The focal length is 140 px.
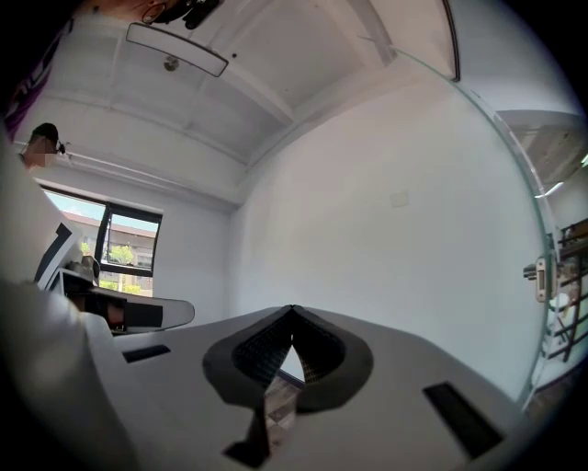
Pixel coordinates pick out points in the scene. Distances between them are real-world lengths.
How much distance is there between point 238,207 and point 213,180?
25.29 inches

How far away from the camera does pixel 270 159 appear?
1.685 metres

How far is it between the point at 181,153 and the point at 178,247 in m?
1.458

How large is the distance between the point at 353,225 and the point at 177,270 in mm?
2142

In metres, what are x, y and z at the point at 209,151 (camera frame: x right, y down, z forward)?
(-1.449, -1.479, 1.953)

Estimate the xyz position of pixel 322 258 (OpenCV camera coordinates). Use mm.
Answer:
(205, 156, 966)

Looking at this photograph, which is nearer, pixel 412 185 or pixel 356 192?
pixel 412 185

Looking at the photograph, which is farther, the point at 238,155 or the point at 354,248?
the point at 238,155

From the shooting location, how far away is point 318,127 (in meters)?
1.215

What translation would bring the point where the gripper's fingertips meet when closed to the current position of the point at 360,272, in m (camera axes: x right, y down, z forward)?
(0.414, 0.162, 0.667)

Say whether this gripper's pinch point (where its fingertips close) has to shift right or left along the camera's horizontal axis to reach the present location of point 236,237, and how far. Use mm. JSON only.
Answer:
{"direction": "left", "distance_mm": 798}

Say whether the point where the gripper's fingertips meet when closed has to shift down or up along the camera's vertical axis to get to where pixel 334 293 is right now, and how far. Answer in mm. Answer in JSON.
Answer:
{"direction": "down", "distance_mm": 321}

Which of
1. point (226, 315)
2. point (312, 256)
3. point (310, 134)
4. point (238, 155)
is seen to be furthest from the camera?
point (238, 155)

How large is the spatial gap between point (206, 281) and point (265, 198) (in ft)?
4.878

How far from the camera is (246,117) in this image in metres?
1.722

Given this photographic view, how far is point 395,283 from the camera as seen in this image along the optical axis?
63.4cm

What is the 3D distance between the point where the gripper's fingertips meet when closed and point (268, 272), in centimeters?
126.2

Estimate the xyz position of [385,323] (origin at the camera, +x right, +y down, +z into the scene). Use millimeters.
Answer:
(517, 483, 618)

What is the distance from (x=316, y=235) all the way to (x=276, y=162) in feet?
3.729

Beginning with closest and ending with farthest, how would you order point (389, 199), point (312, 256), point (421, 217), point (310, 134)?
point (421, 217), point (389, 199), point (312, 256), point (310, 134)

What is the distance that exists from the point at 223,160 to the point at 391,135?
2.504 meters

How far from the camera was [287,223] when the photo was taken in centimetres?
126.0

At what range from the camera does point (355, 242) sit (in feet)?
2.723

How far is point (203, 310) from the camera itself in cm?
168.2

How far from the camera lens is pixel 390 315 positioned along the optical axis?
61.0 cm

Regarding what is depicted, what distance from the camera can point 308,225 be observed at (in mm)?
1097

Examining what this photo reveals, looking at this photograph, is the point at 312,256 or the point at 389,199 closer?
the point at 389,199
